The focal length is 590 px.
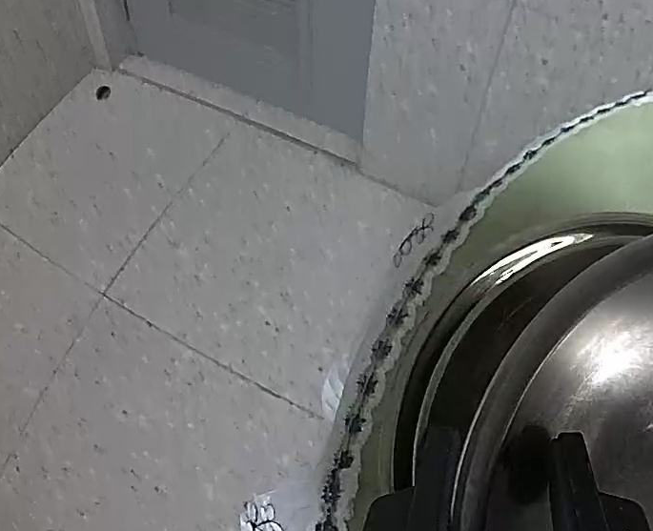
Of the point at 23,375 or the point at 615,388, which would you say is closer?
the point at 615,388

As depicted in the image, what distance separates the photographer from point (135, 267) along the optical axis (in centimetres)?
136.6

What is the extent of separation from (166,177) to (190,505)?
781mm

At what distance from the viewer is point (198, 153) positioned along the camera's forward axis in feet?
4.919

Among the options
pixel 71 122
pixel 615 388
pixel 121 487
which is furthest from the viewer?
pixel 71 122

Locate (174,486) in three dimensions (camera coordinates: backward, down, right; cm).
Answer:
(-113.7, 43.8, -33.1)

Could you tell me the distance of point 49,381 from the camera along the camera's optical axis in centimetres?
123.6

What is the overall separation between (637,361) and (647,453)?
2.5 cm

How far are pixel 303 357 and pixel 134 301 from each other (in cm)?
41.7

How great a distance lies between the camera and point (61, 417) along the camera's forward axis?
47.20 inches

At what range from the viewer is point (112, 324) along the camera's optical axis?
130.4 cm

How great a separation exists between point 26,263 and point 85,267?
0.579 ft

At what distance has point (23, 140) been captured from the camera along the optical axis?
4.906 feet

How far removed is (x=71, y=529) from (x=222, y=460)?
14.88 inches

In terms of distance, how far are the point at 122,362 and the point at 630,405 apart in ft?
4.158

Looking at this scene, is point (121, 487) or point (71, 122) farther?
point (71, 122)

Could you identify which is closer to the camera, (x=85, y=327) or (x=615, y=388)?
(x=615, y=388)

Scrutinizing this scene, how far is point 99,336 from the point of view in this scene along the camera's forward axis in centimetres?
129.0

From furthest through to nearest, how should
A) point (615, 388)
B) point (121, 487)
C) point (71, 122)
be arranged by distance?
point (71, 122)
point (121, 487)
point (615, 388)

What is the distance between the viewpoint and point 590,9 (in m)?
0.762

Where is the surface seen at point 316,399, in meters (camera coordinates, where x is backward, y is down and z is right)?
(-1.217, 0.276, -0.026)

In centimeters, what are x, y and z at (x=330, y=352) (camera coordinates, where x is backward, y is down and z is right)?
(-126.5, 18.4, 0.5)

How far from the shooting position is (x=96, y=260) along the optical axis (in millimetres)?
1374
